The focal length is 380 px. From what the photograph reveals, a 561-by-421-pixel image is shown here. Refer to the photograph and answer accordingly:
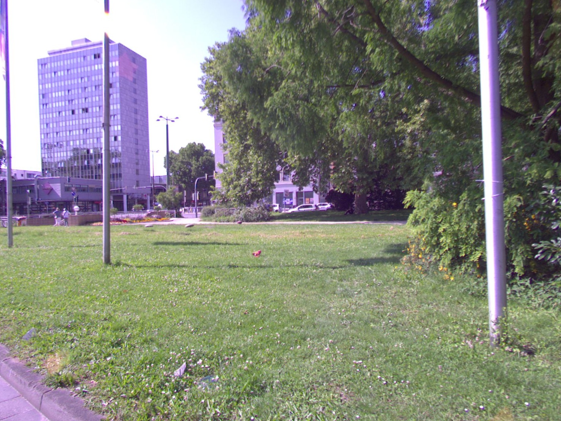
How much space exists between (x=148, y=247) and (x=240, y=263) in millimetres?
4367

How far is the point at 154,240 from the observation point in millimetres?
13296

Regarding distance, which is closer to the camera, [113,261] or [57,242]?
[113,261]

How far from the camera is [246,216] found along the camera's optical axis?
1205 inches

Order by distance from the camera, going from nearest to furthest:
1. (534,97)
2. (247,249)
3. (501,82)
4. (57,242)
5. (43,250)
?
(501,82)
(534,97)
(247,249)
(43,250)
(57,242)

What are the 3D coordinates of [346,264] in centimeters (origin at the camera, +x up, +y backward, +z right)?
(-105, -775, 132)

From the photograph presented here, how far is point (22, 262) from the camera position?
8963mm

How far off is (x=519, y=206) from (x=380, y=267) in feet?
10.5

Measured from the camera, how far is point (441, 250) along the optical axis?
6419mm

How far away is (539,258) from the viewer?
495 cm

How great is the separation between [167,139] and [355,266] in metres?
45.8

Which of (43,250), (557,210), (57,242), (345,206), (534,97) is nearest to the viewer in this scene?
(557,210)

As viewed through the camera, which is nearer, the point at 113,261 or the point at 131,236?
the point at 113,261

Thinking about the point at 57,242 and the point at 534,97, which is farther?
the point at 57,242

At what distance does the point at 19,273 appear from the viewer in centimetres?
767

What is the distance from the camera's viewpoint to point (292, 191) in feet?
219

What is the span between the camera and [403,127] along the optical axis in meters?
23.5

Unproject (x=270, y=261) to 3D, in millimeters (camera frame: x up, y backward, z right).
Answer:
(-1098, -8498, -241)

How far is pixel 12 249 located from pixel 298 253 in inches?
384

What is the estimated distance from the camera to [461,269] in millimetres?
5855

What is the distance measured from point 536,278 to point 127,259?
8.19m

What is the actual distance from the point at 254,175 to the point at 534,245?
87.0 ft

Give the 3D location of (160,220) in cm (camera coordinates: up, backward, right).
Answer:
(-94, -3746, -1210)
